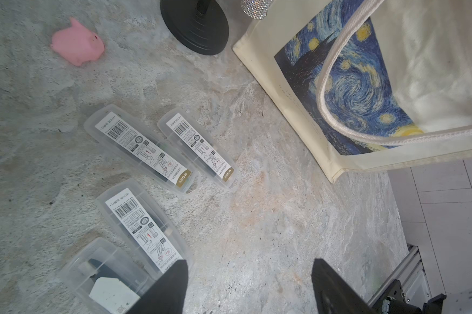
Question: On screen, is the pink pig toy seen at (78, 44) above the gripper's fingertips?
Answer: Yep.

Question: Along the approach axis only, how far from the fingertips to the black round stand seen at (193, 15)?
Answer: 0.295 metres.

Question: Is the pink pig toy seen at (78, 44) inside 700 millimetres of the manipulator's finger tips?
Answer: Yep.

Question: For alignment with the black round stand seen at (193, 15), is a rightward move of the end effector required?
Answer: Nope.

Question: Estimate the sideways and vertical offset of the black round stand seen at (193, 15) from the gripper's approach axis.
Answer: 0.093 metres to the left; 0.154 metres up.

